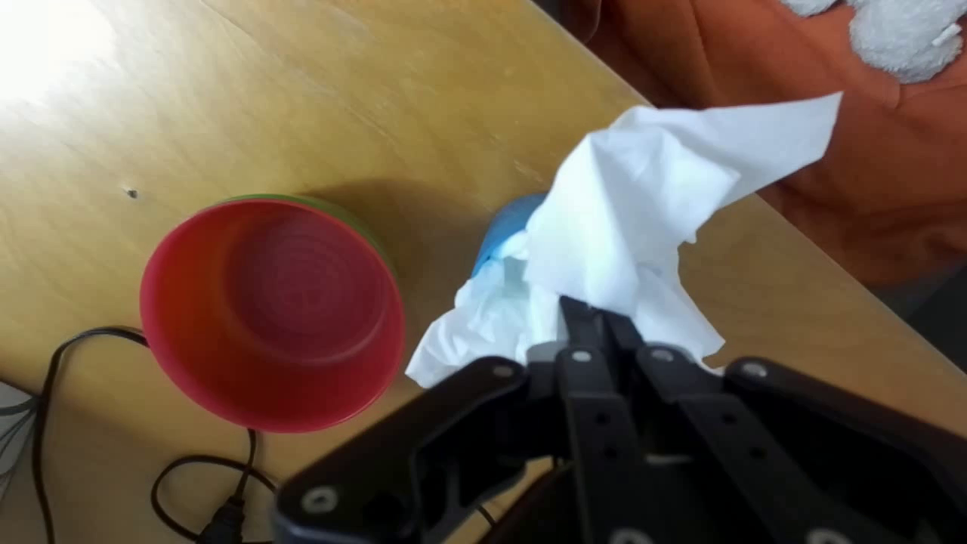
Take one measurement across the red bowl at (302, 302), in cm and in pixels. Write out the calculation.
Real span ≈ 11.5 cm
Edge pixels: (272, 199), (272, 432)
Span in pixels = 432 − 199 = 233 px
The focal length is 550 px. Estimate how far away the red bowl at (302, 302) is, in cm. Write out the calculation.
Depth = focal length × real span ÷ span in pixels = 550 × 11.5 ÷ 233 = 27.1 cm
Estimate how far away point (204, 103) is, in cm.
26.8
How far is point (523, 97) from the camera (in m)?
0.272
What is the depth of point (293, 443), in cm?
34.2
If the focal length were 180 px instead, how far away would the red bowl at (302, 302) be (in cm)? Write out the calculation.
Depth = focal length × real span ÷ span in pixels = 180 × 11.5 ÷ 233 = 8.9 cm
